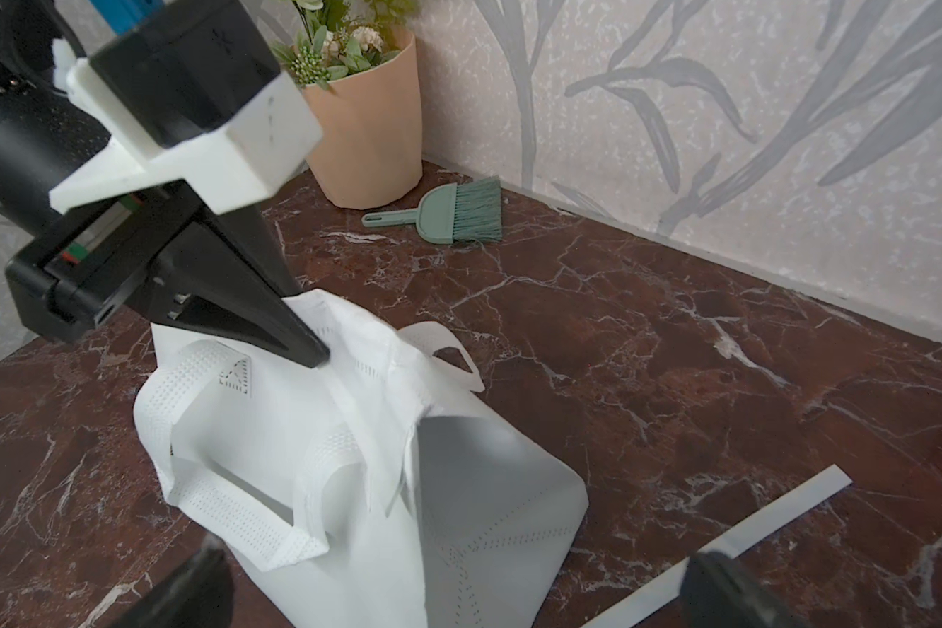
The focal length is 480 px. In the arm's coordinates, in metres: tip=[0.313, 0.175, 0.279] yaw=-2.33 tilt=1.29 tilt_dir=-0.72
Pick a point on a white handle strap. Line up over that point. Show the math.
White handle strap: pixel (276, 542)
Going straight down, the gripper lands: below the picture
Offset right in the picture ~ -0.115 m
Offset up in the picture ~ 0.065 m
Picture right, in the arm's axes = (cos(yaw), sin(yaw)) = (cos(-2.33), sin(-2.33)) = (-0.688, -0.725)
Picture up, in the arm's axes = (-sin(yaw), cos(yaw)) = (0.725, -0.688)
Move = offset right * picture right + offset up * picture up = -0.115 * (-0.688, -0.725) + 0.065 * (0.725, -0.688) = (0.126, 0.039) m
Goal = tip + move = (0.313, 0.175) + (0.126, 0.039) = (0.439, 0.214) m
Length of the move = sqrt(0.126**2 + 0.039**2) = 0.132 m
Lined up before the move (within 0.02 m)? 0.132 >= 0.02, so no
